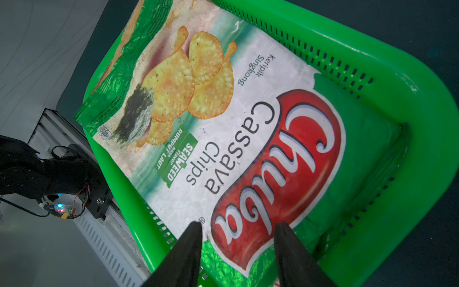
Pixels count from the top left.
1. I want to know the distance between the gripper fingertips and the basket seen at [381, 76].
I'd put it at 16.1cm.
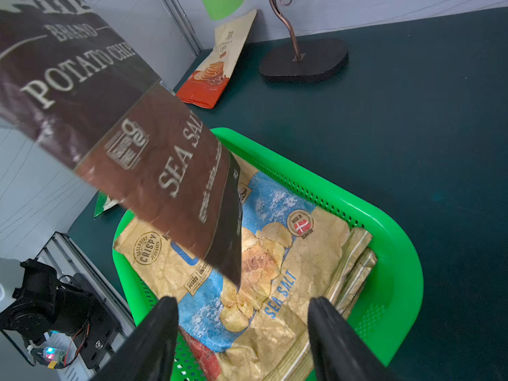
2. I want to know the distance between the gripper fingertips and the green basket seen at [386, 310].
I'd put it at 17.4cm.
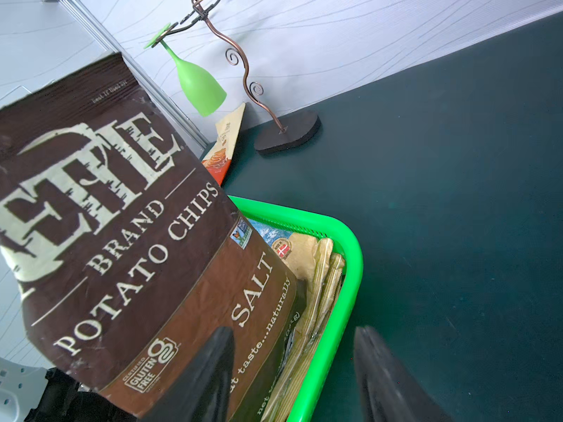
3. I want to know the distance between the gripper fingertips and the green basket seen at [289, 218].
I'd put it at 25.5cm.
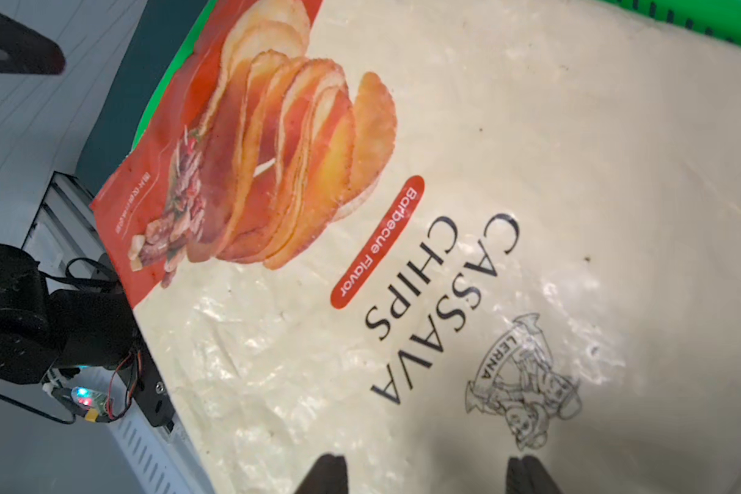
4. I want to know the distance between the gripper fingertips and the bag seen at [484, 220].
I'd put it at 6.9cm.
